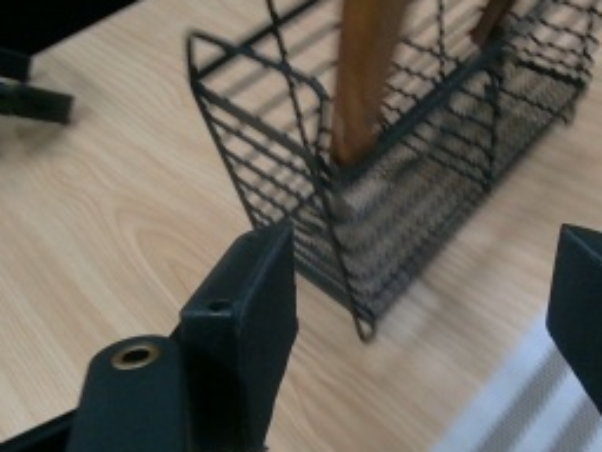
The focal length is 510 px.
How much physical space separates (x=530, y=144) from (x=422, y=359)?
16.2cm

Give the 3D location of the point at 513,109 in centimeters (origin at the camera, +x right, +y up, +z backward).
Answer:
(14.7, 8.1, -33.8)

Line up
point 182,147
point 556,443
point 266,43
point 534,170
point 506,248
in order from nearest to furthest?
point 556,443, point 506,248, point 534,170, point 182,147, point 266,43

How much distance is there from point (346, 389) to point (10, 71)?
1.353ft

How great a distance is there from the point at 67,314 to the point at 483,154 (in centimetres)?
26.6

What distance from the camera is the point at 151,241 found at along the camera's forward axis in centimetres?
33.2

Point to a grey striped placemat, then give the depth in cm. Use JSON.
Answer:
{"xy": [584, 427], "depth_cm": 20.2}

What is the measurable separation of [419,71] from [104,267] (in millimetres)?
256

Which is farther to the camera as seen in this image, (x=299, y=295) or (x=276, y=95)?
(x=276, y=95)

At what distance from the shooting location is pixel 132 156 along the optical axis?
392mm

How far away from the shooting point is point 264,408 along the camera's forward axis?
0.272 ft

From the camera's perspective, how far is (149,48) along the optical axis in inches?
19.38

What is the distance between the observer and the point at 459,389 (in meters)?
0.23

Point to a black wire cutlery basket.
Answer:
(429,133)

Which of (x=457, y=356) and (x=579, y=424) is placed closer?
(x=579, y=424)

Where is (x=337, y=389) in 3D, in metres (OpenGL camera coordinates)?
(0.018, -0.078, -0.241)

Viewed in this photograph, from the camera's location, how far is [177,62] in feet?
1.53

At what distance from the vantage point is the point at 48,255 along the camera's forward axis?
0.34m

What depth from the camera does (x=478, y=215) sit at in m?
0.29
